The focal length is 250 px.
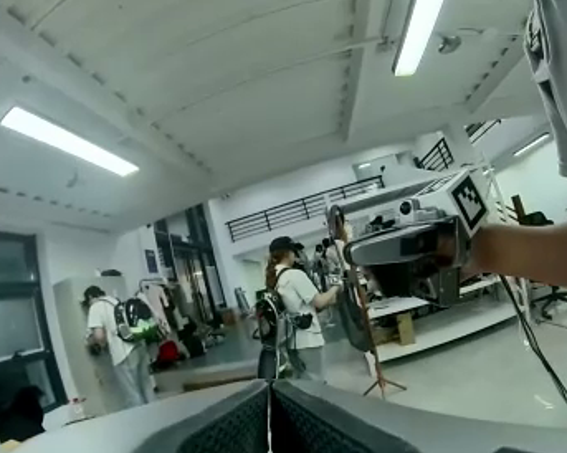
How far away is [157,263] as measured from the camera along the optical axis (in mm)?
4632

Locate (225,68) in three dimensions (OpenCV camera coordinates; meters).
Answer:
(-0.452, -1.300, 1.878)

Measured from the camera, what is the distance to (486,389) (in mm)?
1453

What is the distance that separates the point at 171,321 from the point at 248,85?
3988mm

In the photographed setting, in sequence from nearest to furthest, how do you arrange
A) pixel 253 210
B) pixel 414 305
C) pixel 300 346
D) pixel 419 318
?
pixel 300 346 → pixel 414 305 → pixel 419 318 → pixel 253 210

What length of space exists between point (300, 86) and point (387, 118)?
1.631 meters

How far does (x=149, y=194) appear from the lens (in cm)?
352.4

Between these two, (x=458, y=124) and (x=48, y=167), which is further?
(x=458, y=124)

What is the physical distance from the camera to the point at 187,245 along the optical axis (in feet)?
16.996

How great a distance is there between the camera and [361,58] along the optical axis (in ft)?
6.294

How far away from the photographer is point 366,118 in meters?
3.228

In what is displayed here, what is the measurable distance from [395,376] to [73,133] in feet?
11.456

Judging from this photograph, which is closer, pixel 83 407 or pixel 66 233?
pixel 83 407

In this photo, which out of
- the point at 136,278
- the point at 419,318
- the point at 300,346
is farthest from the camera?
the point at 136,278

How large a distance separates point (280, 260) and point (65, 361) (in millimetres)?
2913

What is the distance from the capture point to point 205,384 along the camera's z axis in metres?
2.961

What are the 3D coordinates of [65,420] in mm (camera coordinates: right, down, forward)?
(-2535, 2183, 1768)

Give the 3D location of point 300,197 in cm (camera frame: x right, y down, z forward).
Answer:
(35.6, -62.5, 538.9)

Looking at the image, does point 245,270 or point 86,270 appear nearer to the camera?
point 86,270

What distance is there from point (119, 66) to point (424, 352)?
12.975ft

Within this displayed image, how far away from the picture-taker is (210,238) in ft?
18.241

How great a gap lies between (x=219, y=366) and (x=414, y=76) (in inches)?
176.85

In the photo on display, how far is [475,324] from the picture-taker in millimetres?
2364
